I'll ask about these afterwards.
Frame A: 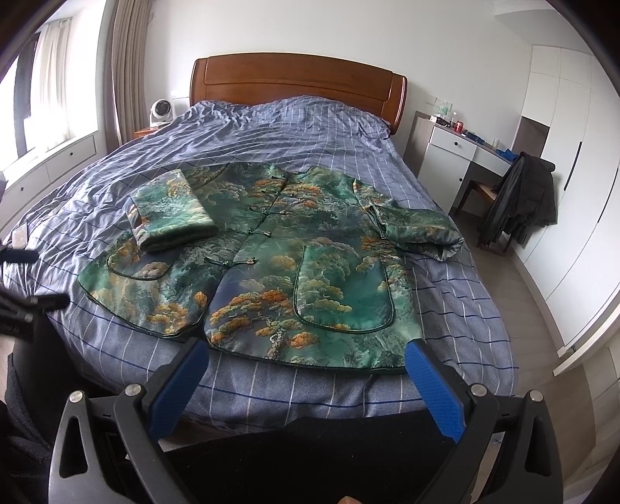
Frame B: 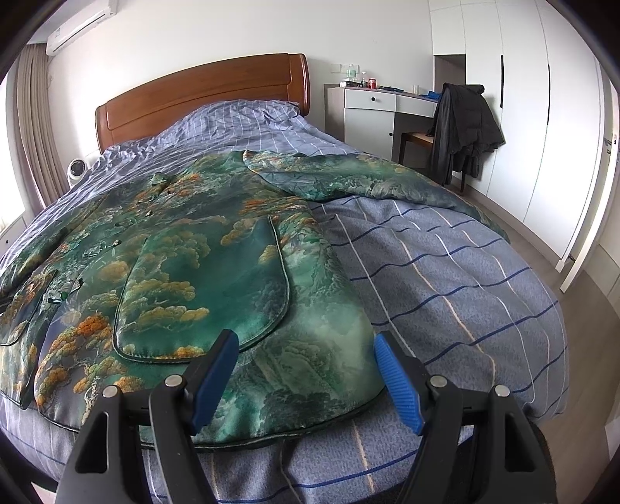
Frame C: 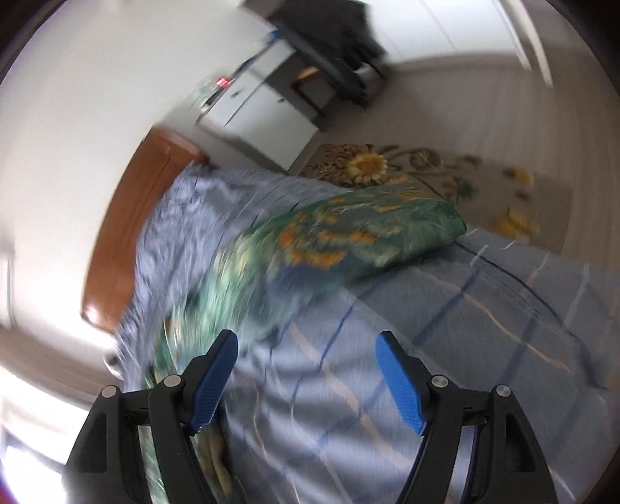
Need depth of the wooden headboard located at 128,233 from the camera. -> 1434 millimetres
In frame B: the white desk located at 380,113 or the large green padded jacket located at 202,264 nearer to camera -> The large green padded jacket
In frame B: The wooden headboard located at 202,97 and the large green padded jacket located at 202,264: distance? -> 1841 millimetres
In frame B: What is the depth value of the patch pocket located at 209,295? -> 156 millimetres
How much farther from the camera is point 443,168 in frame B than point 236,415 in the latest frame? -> 1219 millimetres
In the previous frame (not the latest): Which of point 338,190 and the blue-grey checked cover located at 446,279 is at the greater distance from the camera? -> Point 338,190
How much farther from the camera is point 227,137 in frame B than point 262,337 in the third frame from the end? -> 744 millimetres
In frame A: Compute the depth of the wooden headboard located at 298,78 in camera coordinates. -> 1443 millimetres
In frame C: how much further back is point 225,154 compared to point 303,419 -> 1567 millimetres
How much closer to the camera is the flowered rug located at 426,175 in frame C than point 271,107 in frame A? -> 655 millimetres
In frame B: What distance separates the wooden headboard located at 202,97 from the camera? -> 1314 millimetres
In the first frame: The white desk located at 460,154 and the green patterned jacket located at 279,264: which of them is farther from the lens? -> The white desk
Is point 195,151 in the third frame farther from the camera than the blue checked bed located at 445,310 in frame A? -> Yes
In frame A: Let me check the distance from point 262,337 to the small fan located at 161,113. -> 2445 millimetres
